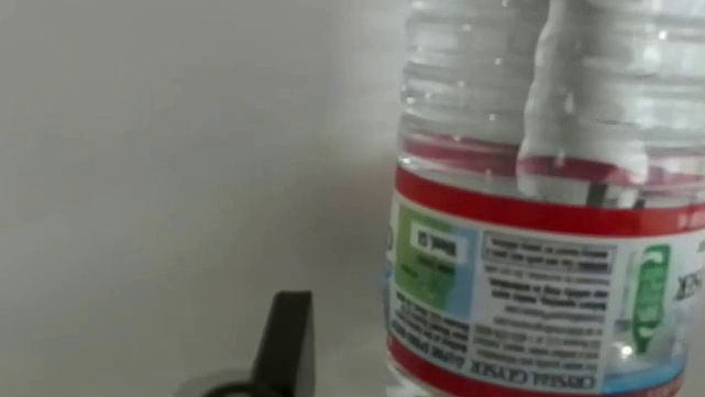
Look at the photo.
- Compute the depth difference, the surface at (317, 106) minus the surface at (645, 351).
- Roughly 6.0 cm.
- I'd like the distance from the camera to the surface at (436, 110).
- The surface at (436, 110) sits about 14.2 cm away.
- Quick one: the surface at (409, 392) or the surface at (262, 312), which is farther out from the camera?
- The surface at (262, 312).
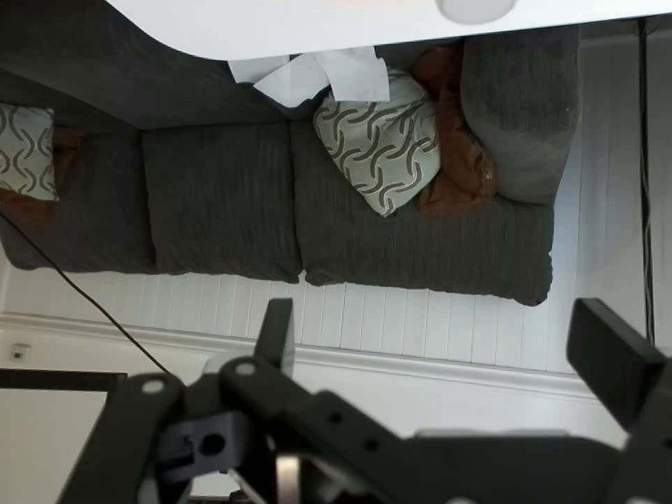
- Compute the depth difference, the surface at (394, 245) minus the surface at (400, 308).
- Roughly -26.0 cm.
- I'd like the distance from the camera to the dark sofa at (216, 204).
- The dark sofa at (216, 204) sits about 178.0 cm away.
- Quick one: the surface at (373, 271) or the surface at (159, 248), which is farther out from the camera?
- The surface at (159, 248).
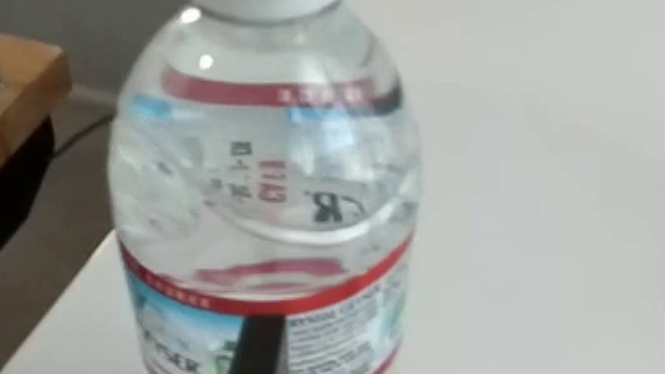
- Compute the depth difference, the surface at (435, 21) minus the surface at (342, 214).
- Roughly 34.3 cm.
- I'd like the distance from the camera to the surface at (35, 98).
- The surface at (35, 98) sits about 54.9 cm away.
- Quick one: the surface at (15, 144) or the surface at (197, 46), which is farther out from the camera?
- The surface at (15, 144).
